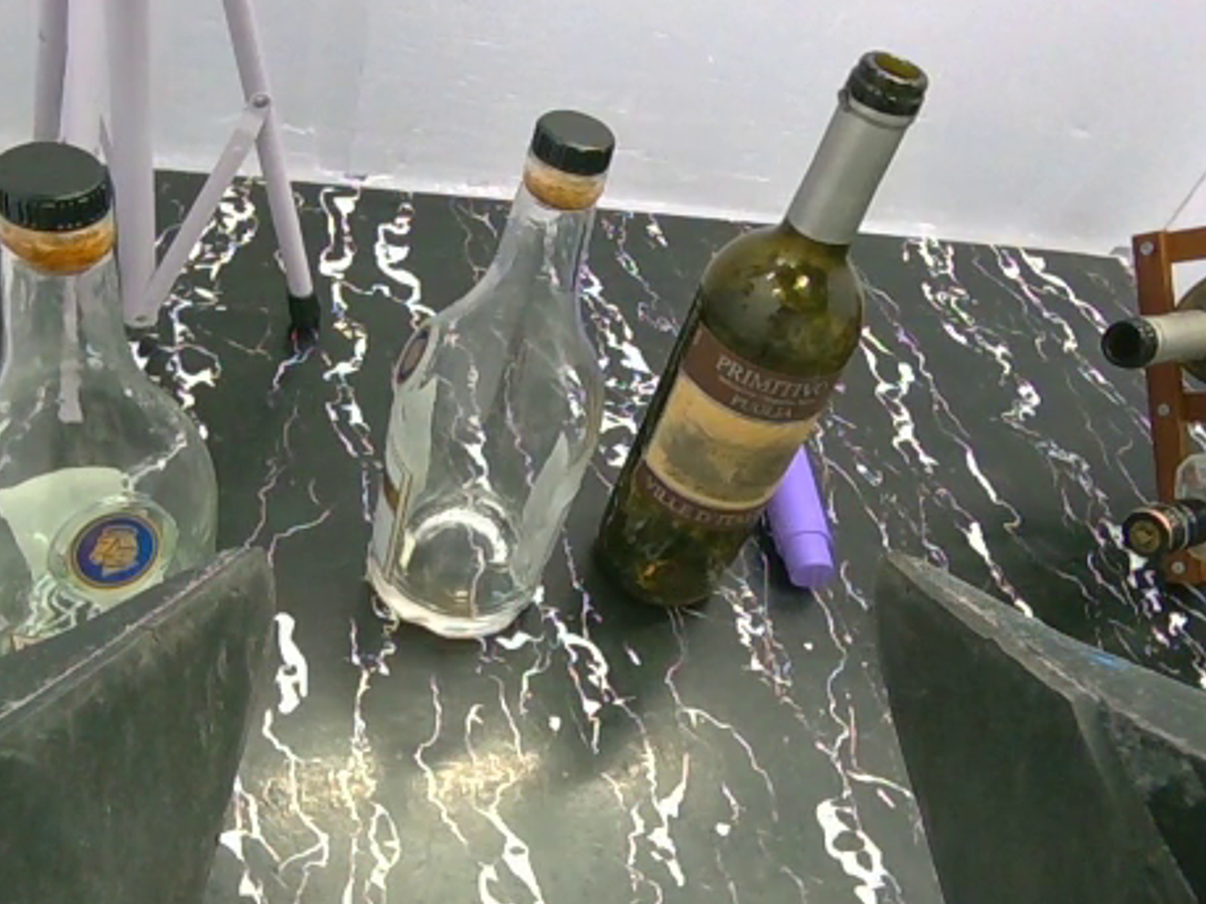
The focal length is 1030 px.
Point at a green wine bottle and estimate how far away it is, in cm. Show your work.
Pixel: (771, 332)
Endpoints: (698, 292), (843, 365)
Span in pixels = √((843 - 698)² + (365 - 292)²) = 162 px
Real span ≈ 6.9 cm
Distance = focal length · real span / span in pixels = 1030 · 6.9 / 162 = 43.9 cm
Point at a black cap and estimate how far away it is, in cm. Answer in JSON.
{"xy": [53, 187], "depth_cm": 26.8}
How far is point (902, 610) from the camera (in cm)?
13.9
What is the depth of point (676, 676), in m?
0.522
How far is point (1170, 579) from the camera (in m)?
0.678
